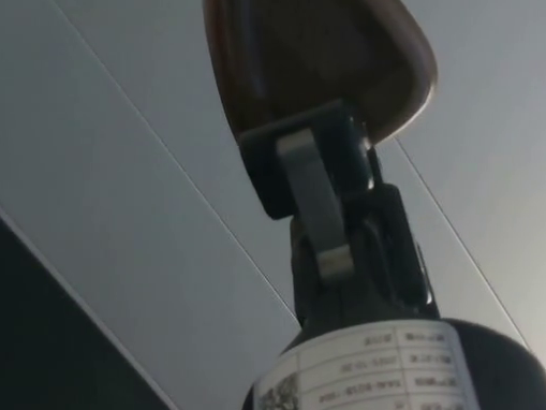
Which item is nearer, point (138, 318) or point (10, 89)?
point (10, 89)

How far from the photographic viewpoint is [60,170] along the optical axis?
136.3 centimetres

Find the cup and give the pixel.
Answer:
[319, 38]

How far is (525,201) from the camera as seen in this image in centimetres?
131.4

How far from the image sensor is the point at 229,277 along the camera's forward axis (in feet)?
4.684

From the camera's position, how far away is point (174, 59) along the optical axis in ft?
4.097

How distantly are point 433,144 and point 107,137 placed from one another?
0.649 meters

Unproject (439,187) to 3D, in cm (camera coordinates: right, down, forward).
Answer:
(32.9, -3.5, 130.7)

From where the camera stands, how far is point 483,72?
1.221 metres

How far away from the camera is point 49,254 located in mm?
1437

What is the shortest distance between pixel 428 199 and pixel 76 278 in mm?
783

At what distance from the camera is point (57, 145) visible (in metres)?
1.343

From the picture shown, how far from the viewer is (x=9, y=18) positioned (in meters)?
1.249

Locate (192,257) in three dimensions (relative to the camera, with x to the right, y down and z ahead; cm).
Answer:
(-17.6, 11.4, 141.7)

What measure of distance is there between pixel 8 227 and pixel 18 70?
347 millimetres

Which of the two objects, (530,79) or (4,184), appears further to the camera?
(4,184)

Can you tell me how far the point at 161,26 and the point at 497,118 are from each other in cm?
65.2

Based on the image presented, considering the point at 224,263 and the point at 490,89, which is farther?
the point at 224,263
